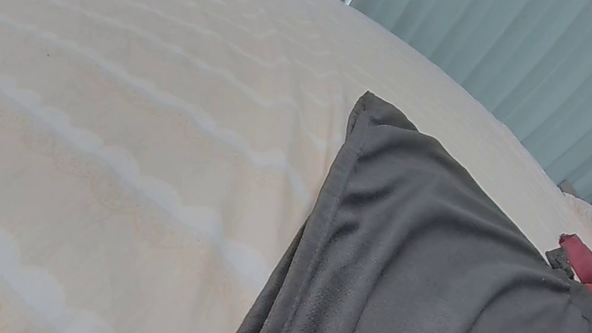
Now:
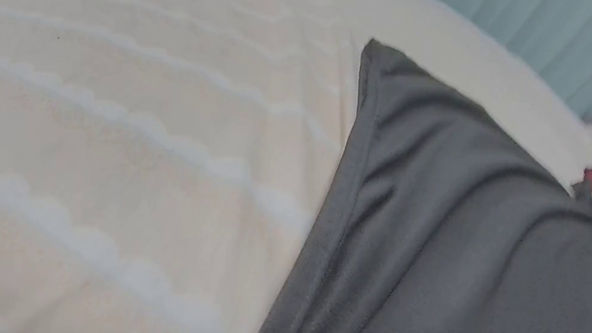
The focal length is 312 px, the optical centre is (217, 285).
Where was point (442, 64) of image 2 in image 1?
[429, 129]
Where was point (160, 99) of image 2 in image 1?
[138, 135]
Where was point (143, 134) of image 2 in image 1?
[113, 171]
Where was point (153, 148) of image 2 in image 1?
[121, 188]
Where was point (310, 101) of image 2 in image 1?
[294, 155]
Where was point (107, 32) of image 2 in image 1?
[98, 57]
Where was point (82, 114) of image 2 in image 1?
[53, 141]
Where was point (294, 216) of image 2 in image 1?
[263, 279]
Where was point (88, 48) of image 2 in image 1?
[75, 70]
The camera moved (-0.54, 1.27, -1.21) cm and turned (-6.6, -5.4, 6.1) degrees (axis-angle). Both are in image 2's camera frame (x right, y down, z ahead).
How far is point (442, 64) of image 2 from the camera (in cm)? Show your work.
In image 1: (429, 129)
Lens distortion: too large to triangulate
Depth by eye ≈ 33.1 cm
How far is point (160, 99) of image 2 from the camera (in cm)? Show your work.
In image 1: (138, 135)
Lens distortion: too large to triangulate
Depth by eye ≈ 17.5 cm
